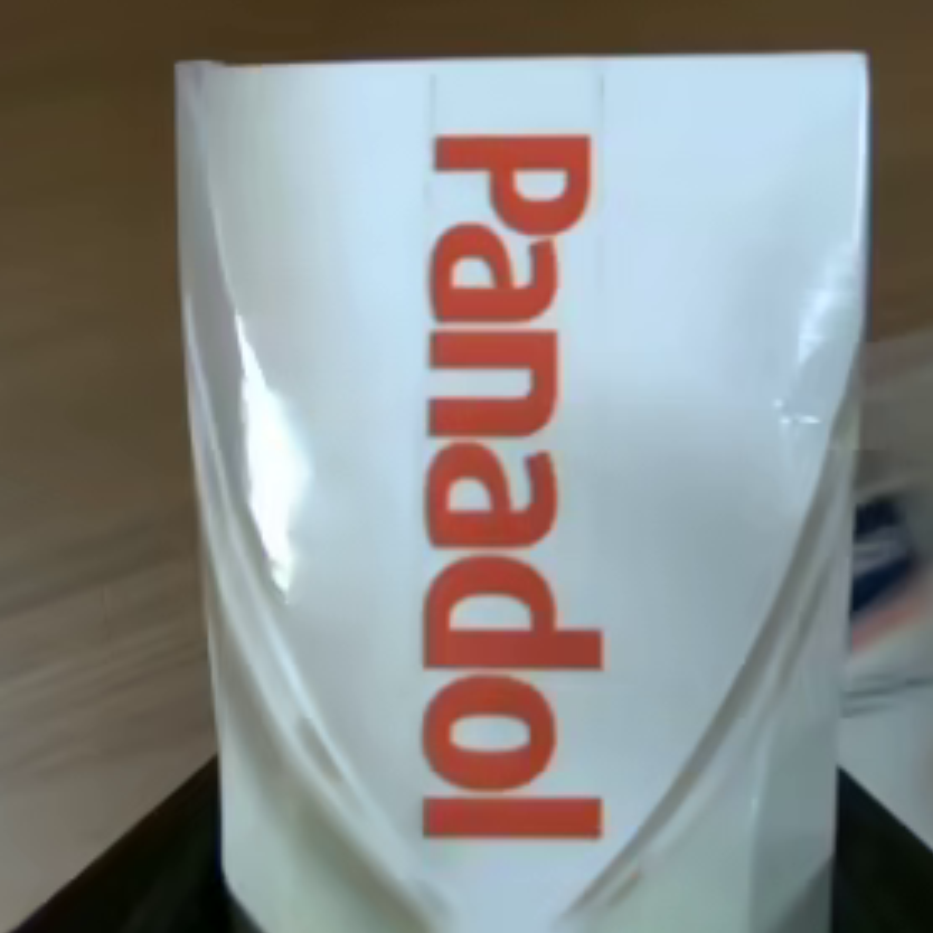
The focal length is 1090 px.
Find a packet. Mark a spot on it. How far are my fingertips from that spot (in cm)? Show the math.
Where the fingertips would meet: at (520, 798), depth: about 9.5 cm
Packet: at (525, 253), depth: about 7.7 cm
Forward = object depth - fingertip depth = 7.7 - 9.5 = -1.8 cm
Right of the fingertips: about 0.1 cm
Down from the fingertips: about -4.5 cm
Distance = sqrt(forward^2 + right^2 + down^2) = sqrt((-1.8)^2 + 0.1^2 + (-4.5)^2) = 4.8 cm
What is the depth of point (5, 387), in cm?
27.7
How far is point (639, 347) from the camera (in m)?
0.077
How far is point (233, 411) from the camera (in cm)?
7.8
